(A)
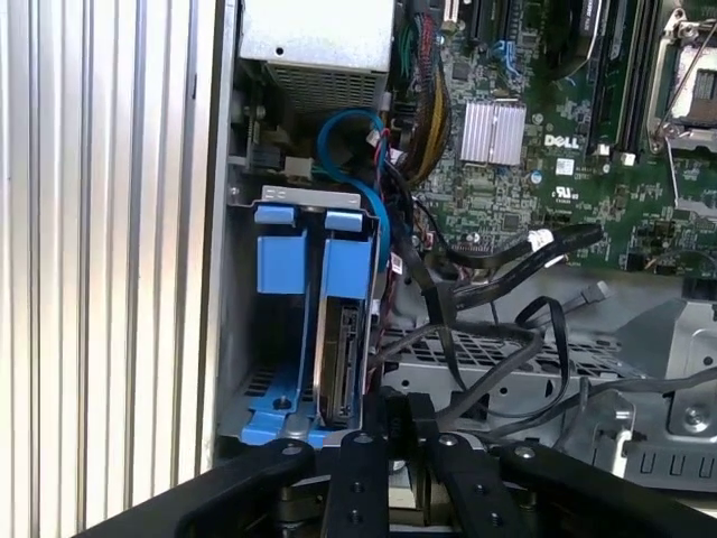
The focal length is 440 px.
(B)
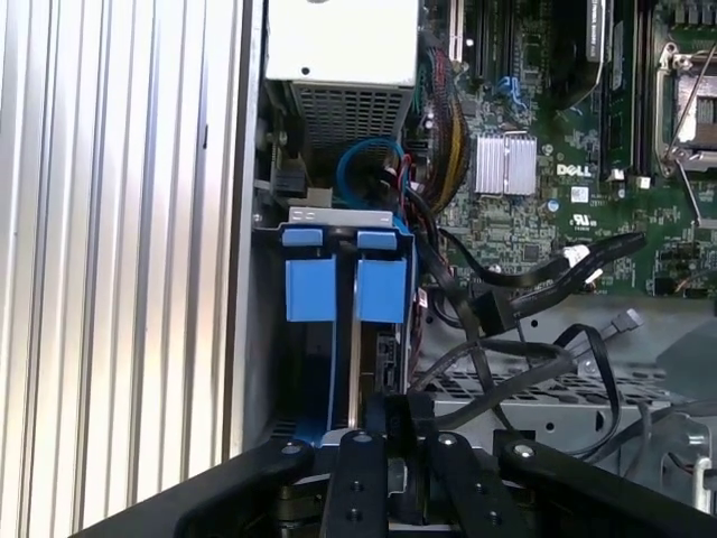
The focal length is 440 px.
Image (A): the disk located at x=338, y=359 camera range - 0.213 meters
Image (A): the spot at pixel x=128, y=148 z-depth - 0.345 meters
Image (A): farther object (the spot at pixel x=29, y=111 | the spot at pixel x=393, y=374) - the spot at pixel x=29, y=111
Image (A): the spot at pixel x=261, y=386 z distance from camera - 0.269 meters
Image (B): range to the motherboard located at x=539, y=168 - 0.326 meters
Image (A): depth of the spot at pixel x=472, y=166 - 0.327 meters
